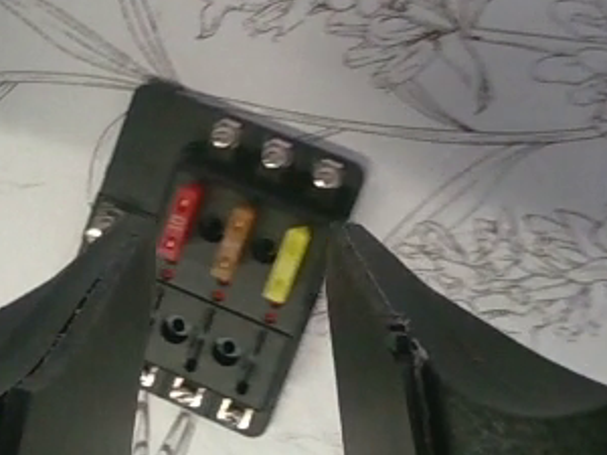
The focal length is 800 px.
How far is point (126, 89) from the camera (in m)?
0.235
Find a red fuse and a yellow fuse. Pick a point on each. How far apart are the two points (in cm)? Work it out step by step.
Red fuse: at (179, 221), depth ~ 20.7 cm
Yellow fuse: at (296, 239), depth ~ 20.6 cm
Offset across the image ~ 3.1 cm
Depth offset = 20.7 - 20.6 = 0.1 cm
Distance = sqrt(offset across the image**2 + depth offset**2) = sqrt(3.1**2 + 0.1**2) = 3.1 cm
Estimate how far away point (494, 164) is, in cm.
21.7
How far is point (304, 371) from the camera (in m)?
0.231
